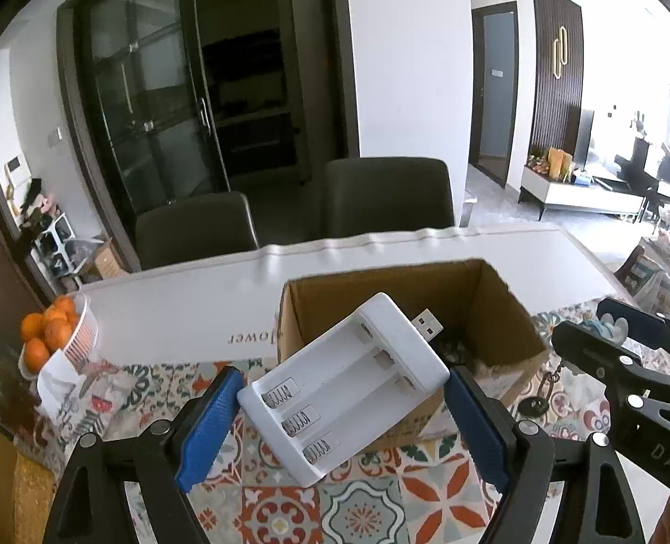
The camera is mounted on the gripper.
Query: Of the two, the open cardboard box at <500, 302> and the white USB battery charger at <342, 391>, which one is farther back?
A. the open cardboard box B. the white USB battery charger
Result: A
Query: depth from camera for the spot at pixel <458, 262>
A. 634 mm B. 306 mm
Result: B
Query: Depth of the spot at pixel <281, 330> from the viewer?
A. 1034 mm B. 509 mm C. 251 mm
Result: C
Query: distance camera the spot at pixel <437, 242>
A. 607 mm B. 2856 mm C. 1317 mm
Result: A
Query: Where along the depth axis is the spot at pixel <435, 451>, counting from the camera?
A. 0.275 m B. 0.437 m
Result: A
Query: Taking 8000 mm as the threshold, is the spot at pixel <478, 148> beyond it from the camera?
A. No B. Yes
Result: A
